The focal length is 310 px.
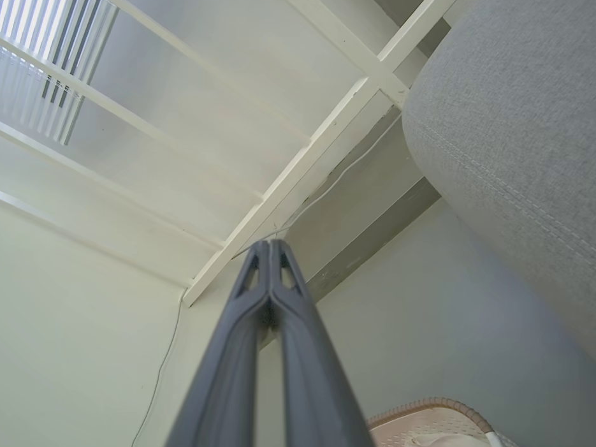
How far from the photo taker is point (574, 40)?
7.94 inches

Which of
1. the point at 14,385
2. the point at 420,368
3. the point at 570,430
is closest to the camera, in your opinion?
the point at 570,430

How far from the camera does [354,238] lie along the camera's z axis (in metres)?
0.756

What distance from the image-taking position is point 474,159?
0.257 m

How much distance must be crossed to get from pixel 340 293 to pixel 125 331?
25.96 inches

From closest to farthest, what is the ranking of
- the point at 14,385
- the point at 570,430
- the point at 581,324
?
the point at 581,324
the point at 570,430
the point at 14,385

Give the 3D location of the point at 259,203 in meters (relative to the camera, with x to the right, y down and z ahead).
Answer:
(-0.102, -0.052, 0.817)

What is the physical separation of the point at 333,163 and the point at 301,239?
0.244m

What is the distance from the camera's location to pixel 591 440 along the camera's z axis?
1.149 ft

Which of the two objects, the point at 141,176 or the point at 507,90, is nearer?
the point at 507,90

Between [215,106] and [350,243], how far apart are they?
500mm

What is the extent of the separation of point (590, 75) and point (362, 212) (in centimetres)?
54.2

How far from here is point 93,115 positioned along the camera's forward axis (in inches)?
30.85

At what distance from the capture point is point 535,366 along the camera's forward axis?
1.392 ft

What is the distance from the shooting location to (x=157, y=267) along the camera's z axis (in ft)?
3.037

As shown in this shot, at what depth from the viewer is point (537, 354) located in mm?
430

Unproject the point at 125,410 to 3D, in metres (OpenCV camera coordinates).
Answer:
(-0.520, 0.571, 0.875)

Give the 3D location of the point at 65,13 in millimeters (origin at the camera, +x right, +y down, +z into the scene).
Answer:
(-479, -440, 574)

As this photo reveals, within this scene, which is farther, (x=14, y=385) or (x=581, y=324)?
(x=14, y=385)

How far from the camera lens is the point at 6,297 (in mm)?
720

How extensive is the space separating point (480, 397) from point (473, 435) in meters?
0.125

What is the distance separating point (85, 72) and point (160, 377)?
895mm
